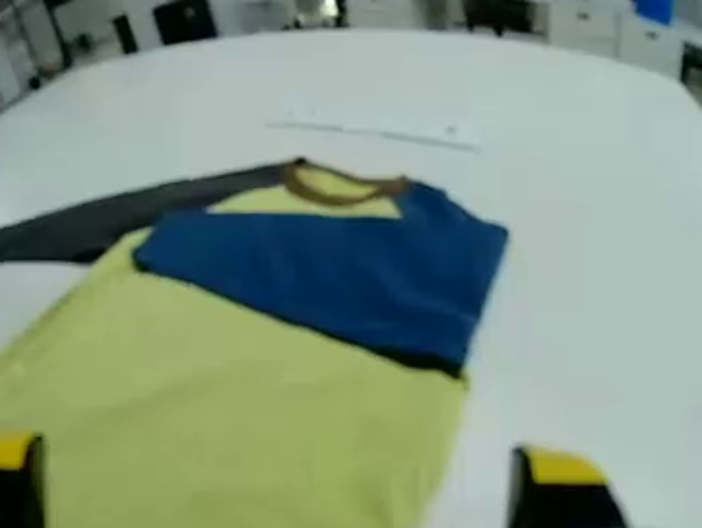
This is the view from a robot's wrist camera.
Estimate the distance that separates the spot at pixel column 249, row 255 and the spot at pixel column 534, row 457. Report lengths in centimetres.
28.5 cm
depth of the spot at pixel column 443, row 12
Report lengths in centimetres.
240.6 cm
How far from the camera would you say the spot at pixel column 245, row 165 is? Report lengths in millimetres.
463 mm
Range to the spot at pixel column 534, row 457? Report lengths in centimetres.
8.8 cm
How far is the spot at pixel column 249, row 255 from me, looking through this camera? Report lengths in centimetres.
33.3 cm
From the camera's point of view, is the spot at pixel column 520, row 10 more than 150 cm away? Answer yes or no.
yes
